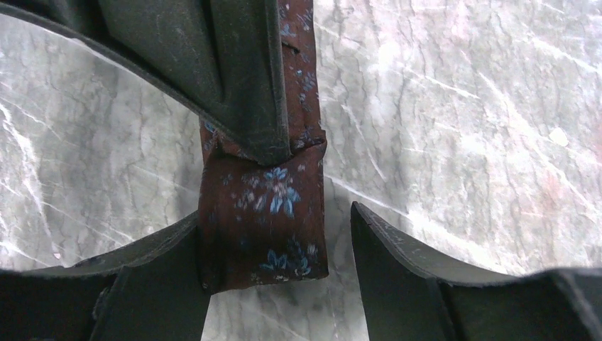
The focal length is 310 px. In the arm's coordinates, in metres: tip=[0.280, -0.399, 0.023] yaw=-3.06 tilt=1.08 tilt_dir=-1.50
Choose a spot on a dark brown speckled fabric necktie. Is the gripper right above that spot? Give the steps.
Dark brown speckled fabric necktie: at (262, 241)
Spot straight below the gripper: (287, 208)
Gap right in the picture ~ -0.008 m
Gap up in the picture ~ -0.015 m
Picture right, in the arm's axes = (cos(yaw), sin(yaw)) = (cos(-3.06), sin(-3.06)) = (-0.997, -0.082)
Picture up, in the arm's axes = (-sin(yaw), cos(yaw)) = (0.082, -0.997)
Move = gap right * picture right + gap up * picture up = -0.008 * (-0.997, -0.082) + (-0.015) * (0.082, -0.997) = (0.007, 0.016) m
New position = tip + move = (0.280, -0.399) + (0.007, 0.016) = (0.287, -0.383) m
Distance to move = sqrt(0.007**2 + 0.016**2) = 0.017 m
Lined up (within 0.02 m)? 0.017 < 0.02, so yes
